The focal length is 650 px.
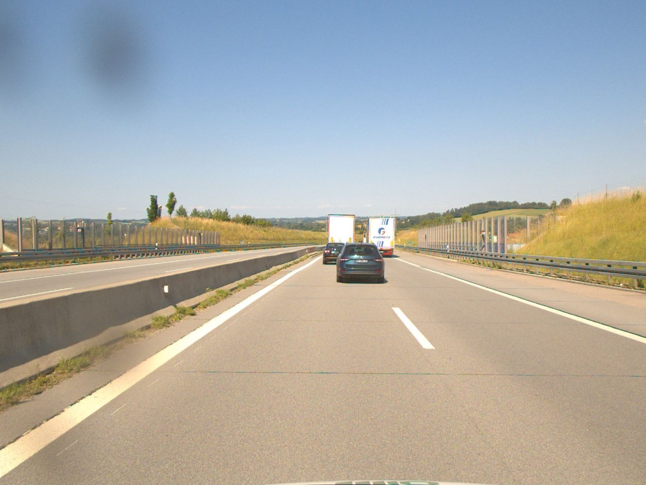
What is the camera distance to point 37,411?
6033 mm

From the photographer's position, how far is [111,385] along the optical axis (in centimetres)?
693

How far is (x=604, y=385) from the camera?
22.8 ft

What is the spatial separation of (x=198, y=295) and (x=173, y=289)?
1.95m

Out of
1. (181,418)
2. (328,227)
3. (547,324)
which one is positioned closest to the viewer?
(181,418)

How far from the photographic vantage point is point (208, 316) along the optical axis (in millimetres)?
13186

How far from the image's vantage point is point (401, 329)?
37.2 feet

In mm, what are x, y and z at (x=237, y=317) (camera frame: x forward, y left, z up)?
(13014, 1688, -1423)

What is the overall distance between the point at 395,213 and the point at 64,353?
57.3 metres

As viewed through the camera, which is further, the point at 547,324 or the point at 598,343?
the point at 547,324

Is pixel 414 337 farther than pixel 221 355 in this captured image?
Yes

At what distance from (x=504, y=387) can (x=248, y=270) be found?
1809 centimetres

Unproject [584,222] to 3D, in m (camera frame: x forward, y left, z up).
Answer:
(37.89, -15.47, 1.11)

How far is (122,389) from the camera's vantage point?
682 centimetres

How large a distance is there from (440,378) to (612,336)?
196 inches

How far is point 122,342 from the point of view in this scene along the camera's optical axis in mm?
9512

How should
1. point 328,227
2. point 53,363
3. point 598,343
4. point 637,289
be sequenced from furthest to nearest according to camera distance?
point 328,227 > point 637,289 > point 598,343 > point 53,363

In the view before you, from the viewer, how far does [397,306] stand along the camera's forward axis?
15262 mm

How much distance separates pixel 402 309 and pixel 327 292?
15.9ft

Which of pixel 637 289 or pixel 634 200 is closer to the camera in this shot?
pixel 637 289

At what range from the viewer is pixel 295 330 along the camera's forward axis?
1117cm

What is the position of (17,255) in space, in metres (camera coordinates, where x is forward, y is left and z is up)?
(39.02, 17.86, -0.71)

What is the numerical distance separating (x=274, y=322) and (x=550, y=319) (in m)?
5.53
